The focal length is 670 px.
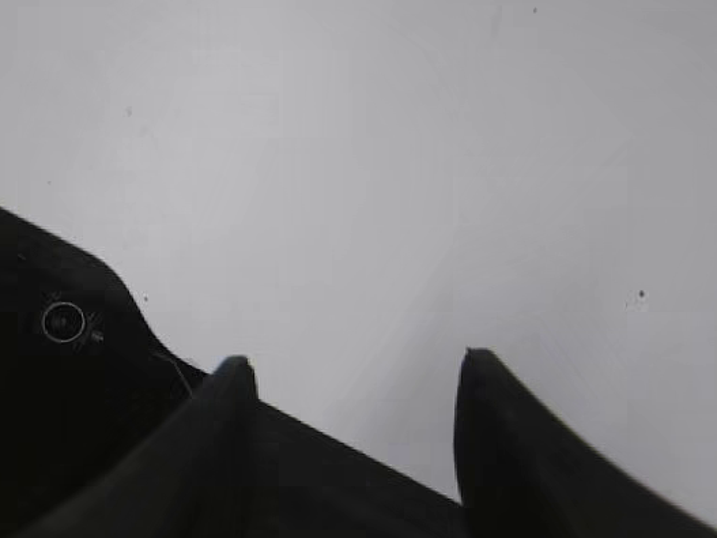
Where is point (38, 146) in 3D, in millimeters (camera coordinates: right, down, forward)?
(-150, -58, 318)

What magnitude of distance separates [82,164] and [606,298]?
26.7 cm

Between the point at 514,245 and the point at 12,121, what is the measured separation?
249mm

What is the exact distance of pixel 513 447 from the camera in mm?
88

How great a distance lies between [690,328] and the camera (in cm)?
34.6

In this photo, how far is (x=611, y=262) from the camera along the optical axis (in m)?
0.343

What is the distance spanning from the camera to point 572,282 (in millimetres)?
340

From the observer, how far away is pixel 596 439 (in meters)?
0.340

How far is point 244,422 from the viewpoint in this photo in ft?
0.342

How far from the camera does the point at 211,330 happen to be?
323mm

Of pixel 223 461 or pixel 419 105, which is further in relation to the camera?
pixel 419 105

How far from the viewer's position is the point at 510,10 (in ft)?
1.117

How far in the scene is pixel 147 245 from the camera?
32.2 centimetres

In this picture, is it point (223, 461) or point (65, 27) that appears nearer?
point (223, 461)

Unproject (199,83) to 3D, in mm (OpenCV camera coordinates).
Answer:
(-77, -90, 325)

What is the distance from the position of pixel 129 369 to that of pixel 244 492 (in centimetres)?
24.3

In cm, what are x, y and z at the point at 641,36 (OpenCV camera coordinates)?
(14.7, -12.1, 34.7)

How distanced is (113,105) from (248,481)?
25.8 centimetres

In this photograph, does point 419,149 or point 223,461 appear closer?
point 223,461

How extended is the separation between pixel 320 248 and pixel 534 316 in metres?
0.114

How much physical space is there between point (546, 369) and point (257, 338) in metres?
0.146
